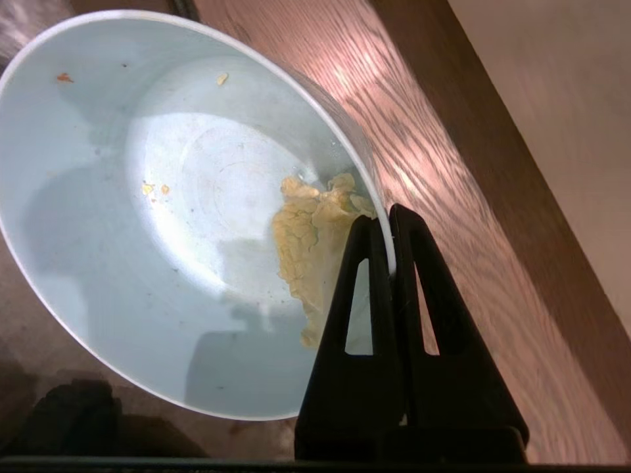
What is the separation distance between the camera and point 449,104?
57.9cm

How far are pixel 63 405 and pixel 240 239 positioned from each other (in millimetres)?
597

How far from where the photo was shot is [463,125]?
583 millimetres

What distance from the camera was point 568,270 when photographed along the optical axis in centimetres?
61.6

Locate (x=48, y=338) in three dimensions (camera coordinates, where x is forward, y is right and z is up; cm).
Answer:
(63.8, -38.1, -14.7)

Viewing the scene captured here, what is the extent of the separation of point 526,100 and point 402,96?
199 mm

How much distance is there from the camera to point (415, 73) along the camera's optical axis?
57.3cm

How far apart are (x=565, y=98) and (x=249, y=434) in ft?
2.014

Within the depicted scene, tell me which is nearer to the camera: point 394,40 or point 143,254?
point 143,254

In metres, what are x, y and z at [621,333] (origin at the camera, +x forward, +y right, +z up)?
(0.633, 0.494, -0.157)

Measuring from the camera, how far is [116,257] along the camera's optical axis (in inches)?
6.31

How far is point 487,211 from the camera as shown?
60.3 cm

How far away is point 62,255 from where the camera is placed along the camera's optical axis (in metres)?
0.151

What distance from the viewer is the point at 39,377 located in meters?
0.644

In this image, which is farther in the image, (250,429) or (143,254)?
(250,429)

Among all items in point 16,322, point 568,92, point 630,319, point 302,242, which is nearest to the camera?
point 302,242

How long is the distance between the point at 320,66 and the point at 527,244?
398mm
